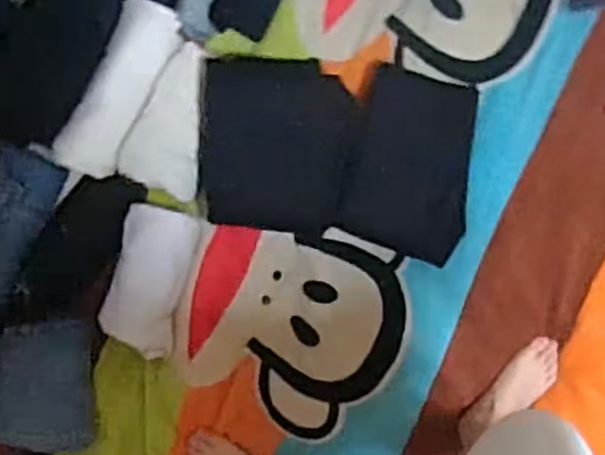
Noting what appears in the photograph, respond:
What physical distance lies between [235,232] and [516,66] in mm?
517

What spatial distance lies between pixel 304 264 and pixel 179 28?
0.399 meters

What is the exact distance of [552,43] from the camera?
1.205m

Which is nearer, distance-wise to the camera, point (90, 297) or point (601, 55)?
point (601, 55)

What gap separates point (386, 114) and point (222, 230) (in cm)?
32.1

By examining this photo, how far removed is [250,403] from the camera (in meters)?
1.297

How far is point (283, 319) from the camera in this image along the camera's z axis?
129.8cm

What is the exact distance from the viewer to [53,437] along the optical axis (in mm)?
1334

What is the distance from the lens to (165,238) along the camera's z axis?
4.234 feet

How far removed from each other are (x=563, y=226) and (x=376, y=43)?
414mm

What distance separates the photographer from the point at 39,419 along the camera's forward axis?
1.330 meters

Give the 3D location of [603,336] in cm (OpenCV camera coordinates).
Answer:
(49.4, 17.7, 121.8)

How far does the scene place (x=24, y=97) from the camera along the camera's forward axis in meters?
1.257

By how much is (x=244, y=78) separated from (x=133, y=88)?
165 mm

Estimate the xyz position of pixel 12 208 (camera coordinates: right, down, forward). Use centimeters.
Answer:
(-42.4, -2.1, 125.3)

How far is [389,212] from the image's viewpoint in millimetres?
1263

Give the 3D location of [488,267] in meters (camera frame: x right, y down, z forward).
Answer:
(0.305, 0.065, 1.245)

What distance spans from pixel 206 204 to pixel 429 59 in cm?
42.0

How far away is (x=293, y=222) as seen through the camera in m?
1.283

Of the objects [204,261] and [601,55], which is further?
[204,261]
